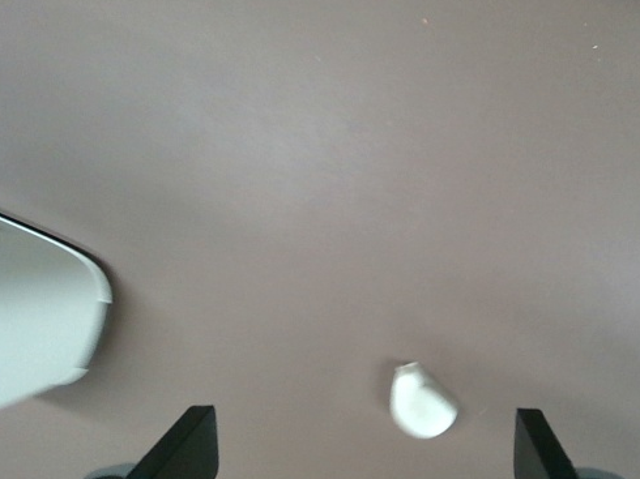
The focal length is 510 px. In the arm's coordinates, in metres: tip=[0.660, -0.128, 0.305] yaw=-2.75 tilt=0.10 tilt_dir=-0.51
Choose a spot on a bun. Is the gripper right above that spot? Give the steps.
Bun: pixel (423, 401)
Going straight down, the gripper lands at: (407, 311)
Error right in the picture ≈ 0.014 m
Error up in the picture ≈ -0.077 m
Picture right, in the arm's axes = (cos(yaw), sin(yaw)) = (cos(-2.75), sin(-2.75)) = (-0.924, -0.382)
Picture up, in the arm's axes = (-sin(yaw), cos(yaw)) = (0.382, -0.924)
Move = error right * picture right + error up * picture up = 0.014 * (-0.924, -0.382) + (-0.077) * (0.382, -0.924) = (-0.042, 0.066) m
New position = tip + move = (0.660, -0.128) + (-0.042, 0.066) = (0.618, -0.062) m
Distance to move = sqrt((-0.042)^2 + 0.066^2) = 0.078 m
Lined up (within 0.02 m)? 0.078 >= 0.02, so no
